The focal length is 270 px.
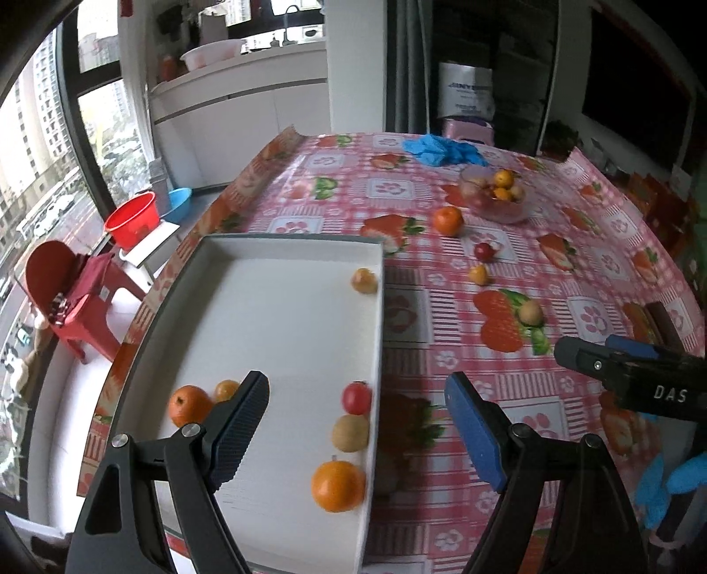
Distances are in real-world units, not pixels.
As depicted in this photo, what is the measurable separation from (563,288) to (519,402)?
178mm

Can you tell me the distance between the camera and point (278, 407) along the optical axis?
0.651ft

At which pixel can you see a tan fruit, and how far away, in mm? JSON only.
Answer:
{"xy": [351, 432], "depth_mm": 166}

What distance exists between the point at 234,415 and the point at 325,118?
1.519 meters

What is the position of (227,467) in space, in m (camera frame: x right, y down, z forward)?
(-0.041, 0.053, 0.068)

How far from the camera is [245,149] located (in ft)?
4.430

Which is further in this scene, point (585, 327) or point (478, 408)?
point (585, 327)

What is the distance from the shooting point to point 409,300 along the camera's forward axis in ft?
0.883

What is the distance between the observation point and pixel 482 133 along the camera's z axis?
3.636 feet

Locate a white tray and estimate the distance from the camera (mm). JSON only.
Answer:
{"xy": [287, 318], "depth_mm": 254}

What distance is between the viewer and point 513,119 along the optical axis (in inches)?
51.30

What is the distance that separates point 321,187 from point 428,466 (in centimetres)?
41.4

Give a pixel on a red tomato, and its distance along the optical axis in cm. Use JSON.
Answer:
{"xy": [357, 397], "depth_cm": 18.6}

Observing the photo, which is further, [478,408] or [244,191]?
[244,191]

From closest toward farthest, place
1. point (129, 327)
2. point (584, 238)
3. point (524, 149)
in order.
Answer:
point (129, 327) → point (584, 238) → point (524, 149)

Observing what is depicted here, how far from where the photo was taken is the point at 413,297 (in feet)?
0.889

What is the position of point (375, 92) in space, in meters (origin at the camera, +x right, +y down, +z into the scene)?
(0.089, -1.004, 1.019)

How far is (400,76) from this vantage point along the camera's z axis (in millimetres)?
942

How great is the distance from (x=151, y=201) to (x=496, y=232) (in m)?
1.478

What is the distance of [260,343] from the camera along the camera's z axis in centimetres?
23.6

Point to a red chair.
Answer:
[75, 287]
